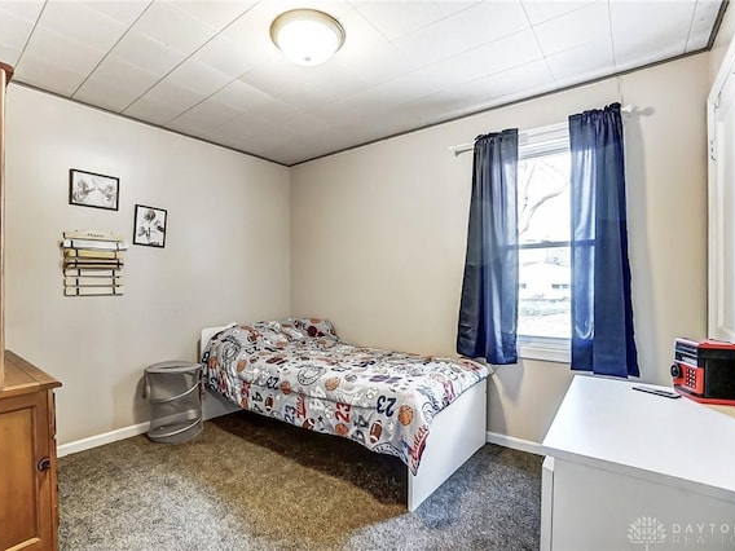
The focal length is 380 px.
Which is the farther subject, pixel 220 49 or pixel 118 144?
pixel 118 144

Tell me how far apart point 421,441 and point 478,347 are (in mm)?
1042

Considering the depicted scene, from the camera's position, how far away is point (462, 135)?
298 cm

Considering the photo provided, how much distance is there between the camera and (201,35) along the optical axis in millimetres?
1963

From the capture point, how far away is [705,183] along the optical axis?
7.02 ft

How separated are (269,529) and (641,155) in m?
2.88

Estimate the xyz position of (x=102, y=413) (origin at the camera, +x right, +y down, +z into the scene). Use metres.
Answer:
(-1.94, 1.01, 2.74)

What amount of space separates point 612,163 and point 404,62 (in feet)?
4.47

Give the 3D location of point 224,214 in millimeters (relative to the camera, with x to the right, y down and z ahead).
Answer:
(-1344, -576, 3540)

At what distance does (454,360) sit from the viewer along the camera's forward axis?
282 centimetres

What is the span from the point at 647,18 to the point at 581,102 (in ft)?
2.09

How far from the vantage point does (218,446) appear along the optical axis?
8.97 ft

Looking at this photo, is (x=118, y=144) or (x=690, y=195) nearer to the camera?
(x=690, y=195)

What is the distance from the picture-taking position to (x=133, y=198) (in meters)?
2.93

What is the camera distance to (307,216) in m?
4.02

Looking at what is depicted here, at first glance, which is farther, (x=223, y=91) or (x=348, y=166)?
(x=348, y=166)

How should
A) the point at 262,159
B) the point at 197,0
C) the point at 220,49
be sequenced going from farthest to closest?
1. the point at 262,159
2. the point at 220,49
3. the point at 197,0

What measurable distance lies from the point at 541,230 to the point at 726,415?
5.31 feet

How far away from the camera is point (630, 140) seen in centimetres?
234

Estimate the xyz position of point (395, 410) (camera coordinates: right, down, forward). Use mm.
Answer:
(145, 714, 2018)

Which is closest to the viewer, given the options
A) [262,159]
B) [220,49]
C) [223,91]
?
[220,49]

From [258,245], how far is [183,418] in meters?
1.72

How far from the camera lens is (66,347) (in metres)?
2.58
